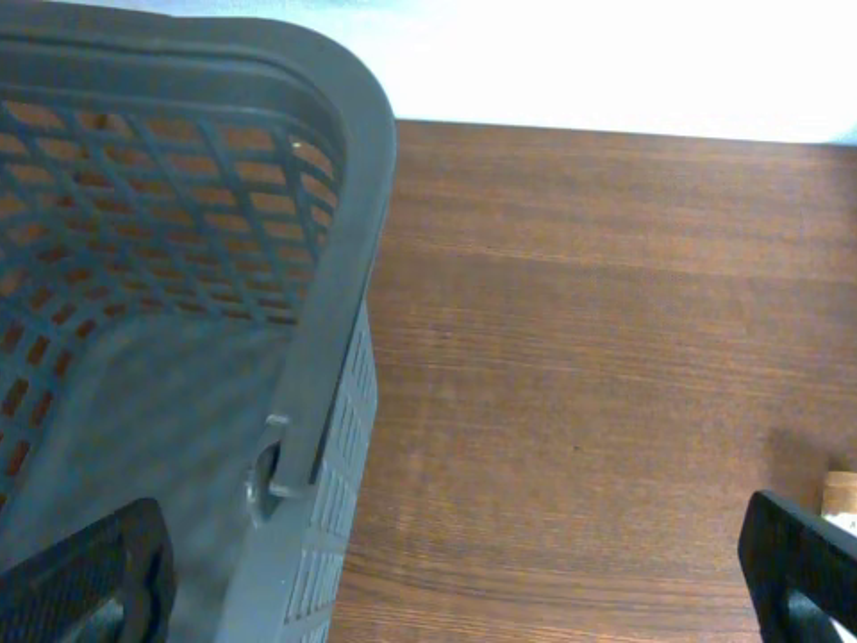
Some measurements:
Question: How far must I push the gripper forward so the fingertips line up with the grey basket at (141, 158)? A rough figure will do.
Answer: 24 centimetres

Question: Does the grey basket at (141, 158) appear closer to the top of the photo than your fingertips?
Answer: yes

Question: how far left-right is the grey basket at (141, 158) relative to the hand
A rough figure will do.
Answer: left 17 centimetres

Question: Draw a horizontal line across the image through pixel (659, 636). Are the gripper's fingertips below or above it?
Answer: above

